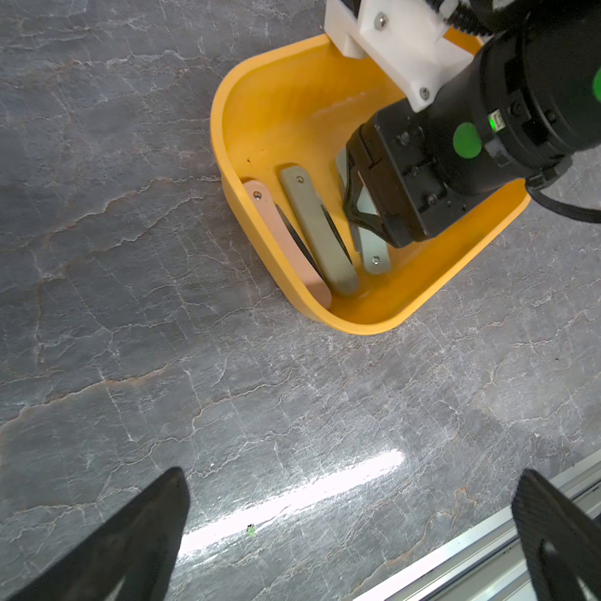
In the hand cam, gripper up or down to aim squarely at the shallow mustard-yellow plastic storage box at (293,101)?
up
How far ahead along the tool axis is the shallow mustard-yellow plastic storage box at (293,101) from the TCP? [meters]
roughly 0.209 m
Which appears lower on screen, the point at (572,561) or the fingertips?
the point at (572,561)
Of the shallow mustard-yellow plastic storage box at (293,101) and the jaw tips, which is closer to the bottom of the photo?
the jaw tips
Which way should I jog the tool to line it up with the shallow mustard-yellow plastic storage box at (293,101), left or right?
left
